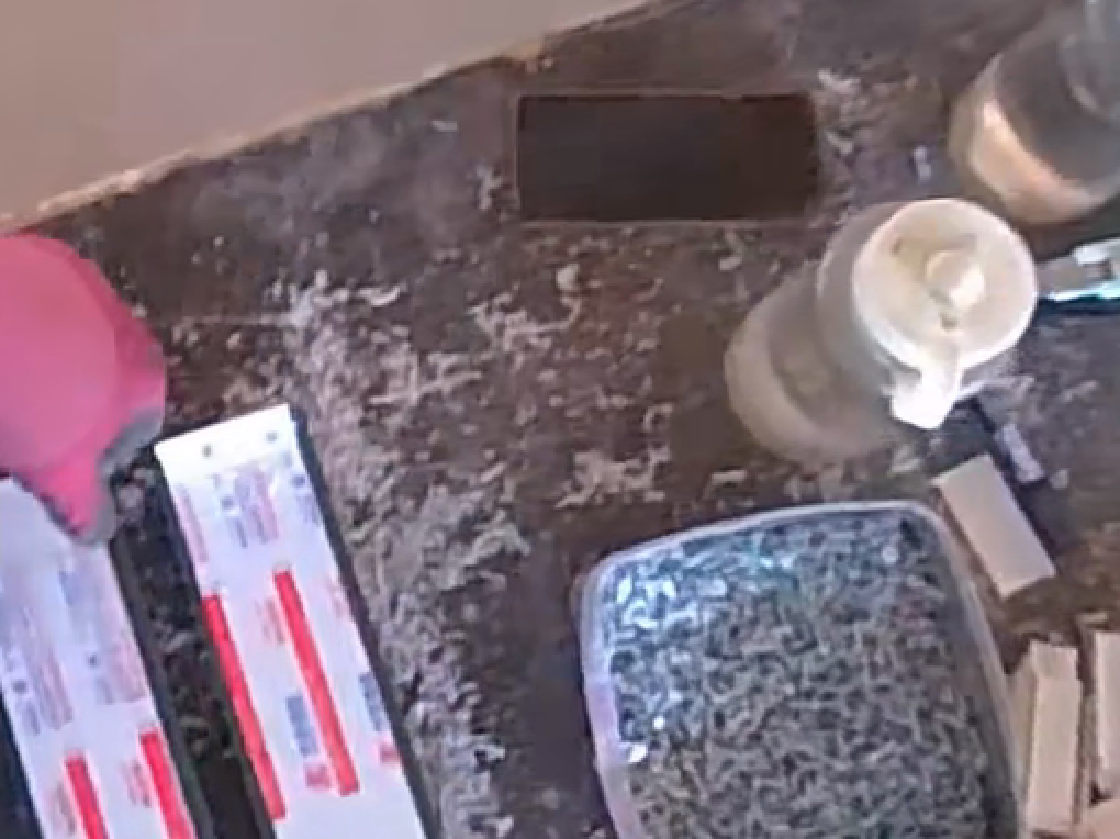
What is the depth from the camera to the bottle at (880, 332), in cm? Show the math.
Edge pixels: (759, 445), (1004, 219)
True size parallel to the image plane: about 15.1 cm
Size in pixels = sqrt((1004 - 759)^2 + (445 - 219)^2) = 333 px
Focal length: about 1520 px
Distance = focal length * true size / size in pixels = 1520 * 15.1 / 333 = 68.9 cm
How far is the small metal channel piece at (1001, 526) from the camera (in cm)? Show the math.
Edge pixels: (958, 464), (1029, 587)
True size parallel to the image plane: about 7.3 cm
Size in pixels = sqrt((1029 - 958)^2 + (587 - 464)^2) = 142 px
Distance = focal length * true size / size in pixels = 1520 * 7.3 / 142 = 78.1 cm
